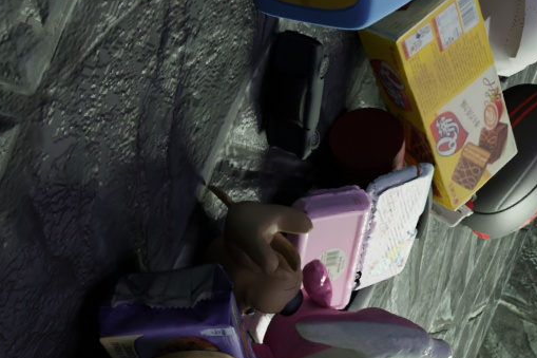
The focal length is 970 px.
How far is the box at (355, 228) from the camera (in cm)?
98.4
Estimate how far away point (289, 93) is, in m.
0.772
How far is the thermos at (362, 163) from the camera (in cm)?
103.7
